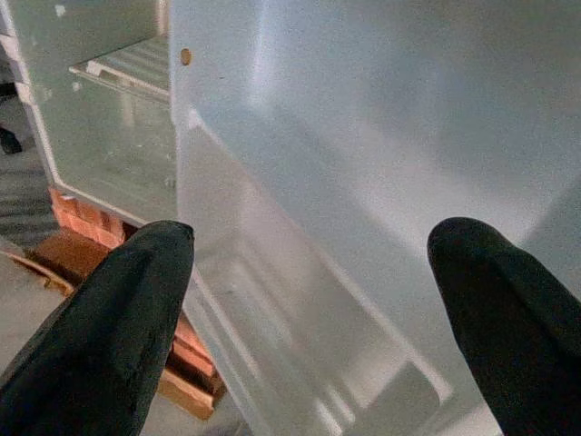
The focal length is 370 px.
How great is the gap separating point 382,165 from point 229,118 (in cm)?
14.8

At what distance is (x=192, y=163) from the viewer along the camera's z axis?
373 mm

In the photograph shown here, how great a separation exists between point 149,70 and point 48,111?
0.615ft

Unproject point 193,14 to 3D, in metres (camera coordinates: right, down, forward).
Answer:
(-0.074, -0.152, 0.279)

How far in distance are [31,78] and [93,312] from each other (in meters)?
0.682

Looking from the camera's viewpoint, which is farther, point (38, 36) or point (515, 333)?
point (38, 36)

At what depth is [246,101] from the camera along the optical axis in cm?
34.3

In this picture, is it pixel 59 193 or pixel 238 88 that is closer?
pixel 238 88

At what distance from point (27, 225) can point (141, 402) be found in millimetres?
1082

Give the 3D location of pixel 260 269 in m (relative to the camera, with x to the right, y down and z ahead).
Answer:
(-0.037, 0.070, 0.459)

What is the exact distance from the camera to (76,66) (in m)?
0.631

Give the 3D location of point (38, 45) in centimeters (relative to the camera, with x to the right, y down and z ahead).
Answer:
(-38.9, -25.8, 56.6)

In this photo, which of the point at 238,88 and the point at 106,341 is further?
the point at 238,88

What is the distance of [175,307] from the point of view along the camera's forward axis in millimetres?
88

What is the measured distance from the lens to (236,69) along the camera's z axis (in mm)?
324

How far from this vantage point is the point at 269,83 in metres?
0.325

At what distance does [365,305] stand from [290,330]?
0.241 meters

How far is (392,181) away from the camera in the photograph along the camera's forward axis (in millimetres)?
250

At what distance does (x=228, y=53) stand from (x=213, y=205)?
0.172 m

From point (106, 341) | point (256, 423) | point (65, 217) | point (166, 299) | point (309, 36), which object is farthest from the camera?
point (65, 217)

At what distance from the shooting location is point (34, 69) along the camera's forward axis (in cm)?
57.7

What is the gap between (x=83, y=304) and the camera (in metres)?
0.062

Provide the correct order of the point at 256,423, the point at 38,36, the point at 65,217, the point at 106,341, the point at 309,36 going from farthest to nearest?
the point at 65,217
the point at 38,36
the point at 256,423
the point at 309,36
the point at 106,341
